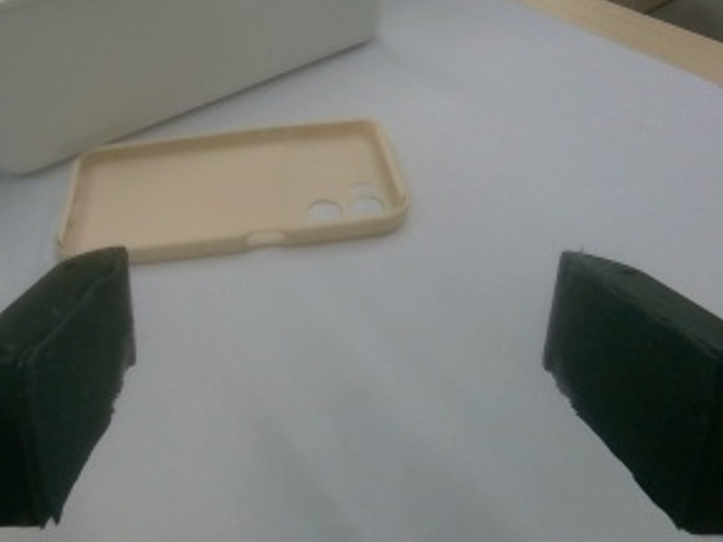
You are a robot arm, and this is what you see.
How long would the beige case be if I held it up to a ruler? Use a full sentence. In the real world, the longest dimension of the beige case is about 17.1 cm.
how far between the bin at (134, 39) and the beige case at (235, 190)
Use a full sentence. The actual distance between the bin and the beige case is close to 9.4 cm.
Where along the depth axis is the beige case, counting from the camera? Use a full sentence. Measured from the camera, the beige case is 28.4 cm away.
